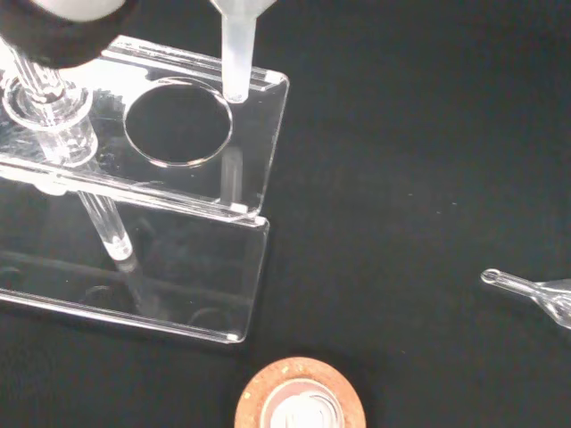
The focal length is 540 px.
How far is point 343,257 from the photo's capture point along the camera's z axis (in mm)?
410

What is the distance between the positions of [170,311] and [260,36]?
0.876 ft

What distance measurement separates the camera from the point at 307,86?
1.574 ft

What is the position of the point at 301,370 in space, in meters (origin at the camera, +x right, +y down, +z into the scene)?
(0.008, 0.098, 0.341)

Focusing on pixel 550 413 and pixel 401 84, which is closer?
pixel 550 413

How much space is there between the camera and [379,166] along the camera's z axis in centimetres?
44.9

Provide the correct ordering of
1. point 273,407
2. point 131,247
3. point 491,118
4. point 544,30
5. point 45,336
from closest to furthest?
point 273,407 → point 45,336 → point 131,247 → point 491,118 → point 544,30

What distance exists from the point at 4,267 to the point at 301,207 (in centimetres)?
21.7

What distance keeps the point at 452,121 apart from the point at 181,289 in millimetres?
271

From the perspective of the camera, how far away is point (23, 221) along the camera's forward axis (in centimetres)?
40.0

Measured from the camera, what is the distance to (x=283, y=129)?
458 millimetres

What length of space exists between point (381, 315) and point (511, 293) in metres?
0.101

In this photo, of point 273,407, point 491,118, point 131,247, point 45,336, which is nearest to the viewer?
point 273,407

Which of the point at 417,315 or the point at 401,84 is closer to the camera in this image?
the point at 417,315

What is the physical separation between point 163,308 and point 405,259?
7.13 inches

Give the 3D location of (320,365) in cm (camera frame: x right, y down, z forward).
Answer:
(2.1, 9.5, 34.5)

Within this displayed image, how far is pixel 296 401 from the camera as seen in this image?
0.316 meters

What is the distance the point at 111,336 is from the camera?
14.52 inches

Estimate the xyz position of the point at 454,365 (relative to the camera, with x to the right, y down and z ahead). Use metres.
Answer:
(0.115, 0.104, 0.380)

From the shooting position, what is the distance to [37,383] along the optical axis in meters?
0.352

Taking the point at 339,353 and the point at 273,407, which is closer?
the point at 273,407

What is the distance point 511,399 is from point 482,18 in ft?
1.176

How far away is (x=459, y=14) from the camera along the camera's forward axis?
535 mm
